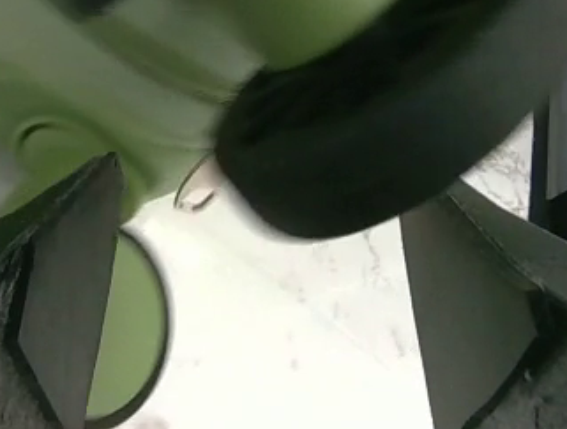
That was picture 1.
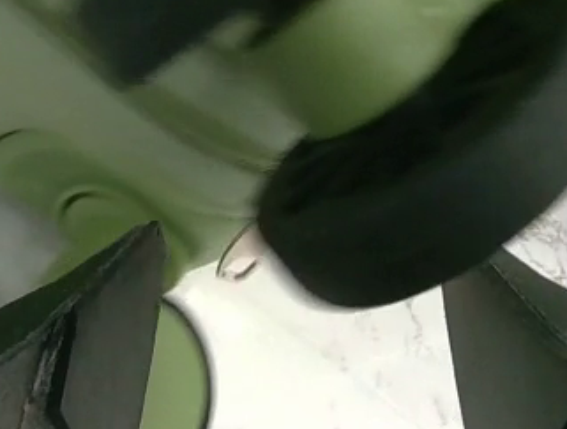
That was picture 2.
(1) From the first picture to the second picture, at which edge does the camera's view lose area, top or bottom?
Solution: Bottom
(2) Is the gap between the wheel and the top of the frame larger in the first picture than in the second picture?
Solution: No
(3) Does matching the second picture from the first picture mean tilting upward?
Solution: Yes
